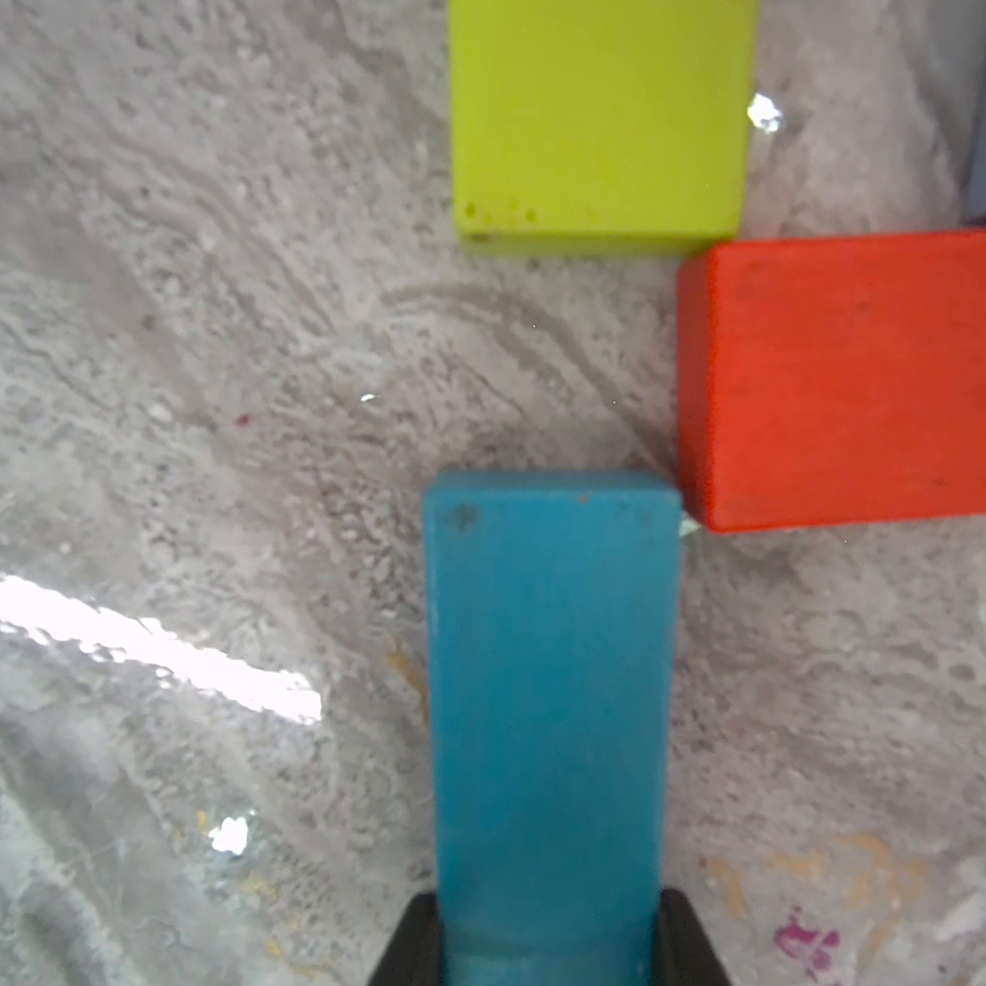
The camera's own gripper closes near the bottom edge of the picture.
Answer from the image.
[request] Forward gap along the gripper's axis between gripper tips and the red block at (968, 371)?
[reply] Roughly 1.2 cm ahead of the tips.
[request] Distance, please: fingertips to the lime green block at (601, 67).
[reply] 10.0 cm in a straight line.
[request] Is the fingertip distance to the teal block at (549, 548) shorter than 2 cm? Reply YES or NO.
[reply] NO
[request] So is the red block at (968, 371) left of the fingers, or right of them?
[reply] I'm going with right.
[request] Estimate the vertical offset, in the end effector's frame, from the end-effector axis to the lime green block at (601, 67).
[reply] Go 9.8 cm up.
